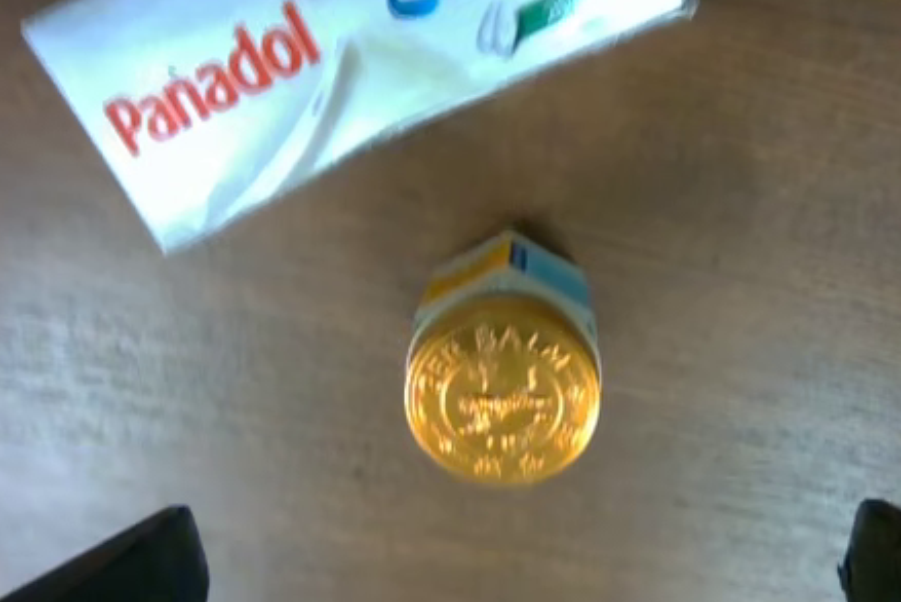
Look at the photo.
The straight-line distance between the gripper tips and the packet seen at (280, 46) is four inches.
